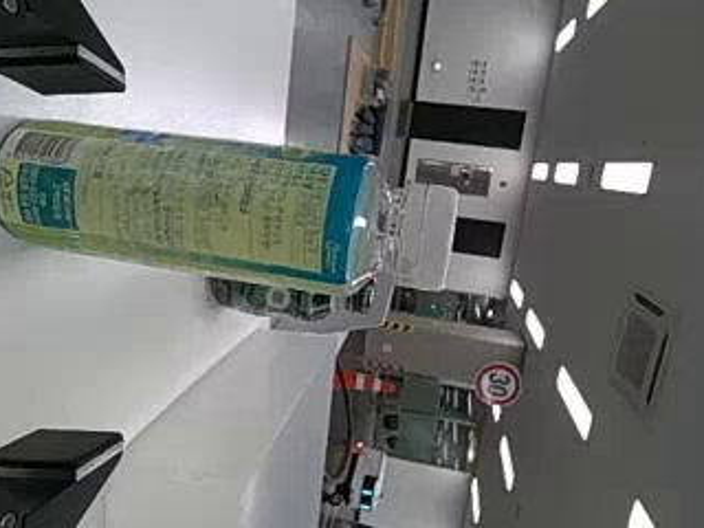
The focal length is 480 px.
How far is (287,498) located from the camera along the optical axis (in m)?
0.55

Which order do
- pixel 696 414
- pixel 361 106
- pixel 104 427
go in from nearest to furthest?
pixel 104 427
pixel 696 414
pixel 361 106

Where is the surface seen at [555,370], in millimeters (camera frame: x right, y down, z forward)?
(2502, 1313, 5833)

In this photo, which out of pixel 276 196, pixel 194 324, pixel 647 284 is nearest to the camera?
pixel 276 196

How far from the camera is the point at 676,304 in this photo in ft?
11.26

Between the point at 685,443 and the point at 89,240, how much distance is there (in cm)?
385.0

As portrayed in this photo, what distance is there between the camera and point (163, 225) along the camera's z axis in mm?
180

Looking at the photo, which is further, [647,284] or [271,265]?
[647,284]

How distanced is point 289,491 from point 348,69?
428.0cm

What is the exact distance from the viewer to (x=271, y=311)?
389mm

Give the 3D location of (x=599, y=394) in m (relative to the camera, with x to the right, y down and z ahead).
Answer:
(2.331, 1.235, 4.458)

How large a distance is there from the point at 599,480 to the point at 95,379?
16.114ft

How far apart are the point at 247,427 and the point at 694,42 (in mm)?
4947

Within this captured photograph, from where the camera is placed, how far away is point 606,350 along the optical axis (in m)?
4.52

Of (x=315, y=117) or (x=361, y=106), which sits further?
(x=361, y=106)

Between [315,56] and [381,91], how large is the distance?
5.733ft

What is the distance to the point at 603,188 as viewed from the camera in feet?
17.23

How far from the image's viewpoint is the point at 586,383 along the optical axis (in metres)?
4.80

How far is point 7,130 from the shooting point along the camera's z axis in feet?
0.63

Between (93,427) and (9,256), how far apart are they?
124mm

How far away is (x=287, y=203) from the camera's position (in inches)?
7.16

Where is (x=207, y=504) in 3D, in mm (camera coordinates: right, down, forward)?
(-89, 149, 294)

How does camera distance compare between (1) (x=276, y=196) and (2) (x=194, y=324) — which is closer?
(1) (x=276, y=196)
